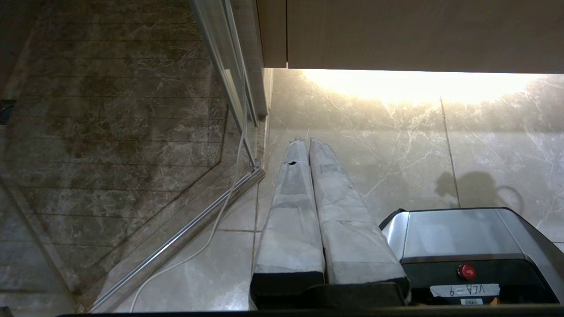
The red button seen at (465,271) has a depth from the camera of 53.5cm.
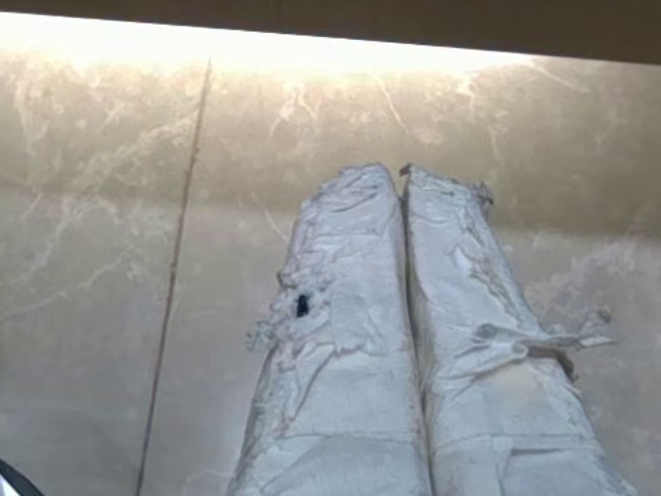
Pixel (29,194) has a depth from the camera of 90.2cm.
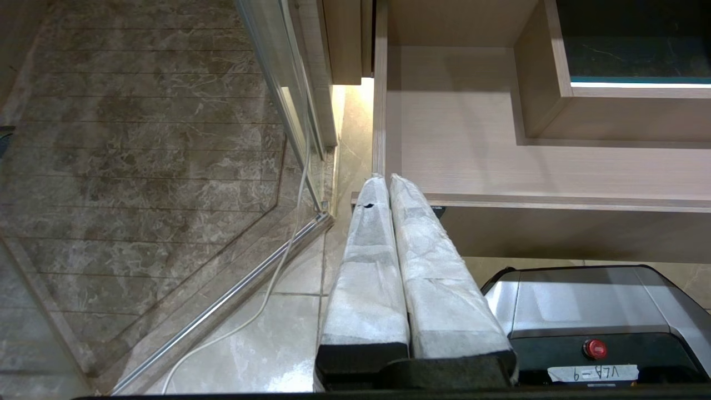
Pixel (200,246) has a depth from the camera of 80.8cm.
